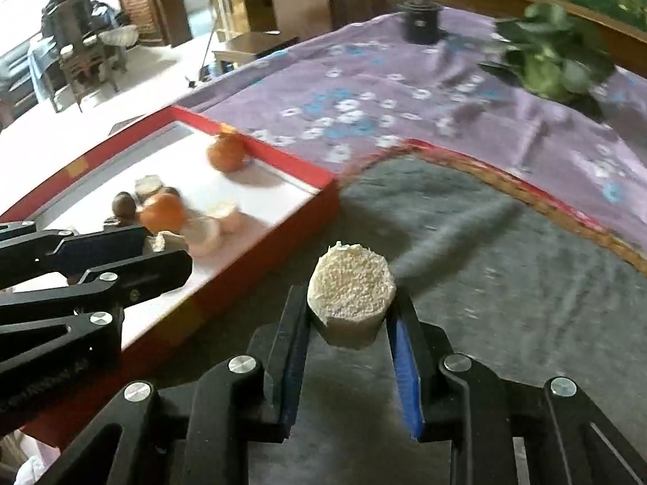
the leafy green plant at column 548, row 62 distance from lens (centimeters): 33.0
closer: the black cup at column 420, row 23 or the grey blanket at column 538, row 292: grey blanket
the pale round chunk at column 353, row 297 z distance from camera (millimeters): 103
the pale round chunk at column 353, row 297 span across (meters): 0.025
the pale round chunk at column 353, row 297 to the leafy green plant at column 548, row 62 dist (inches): 14.9
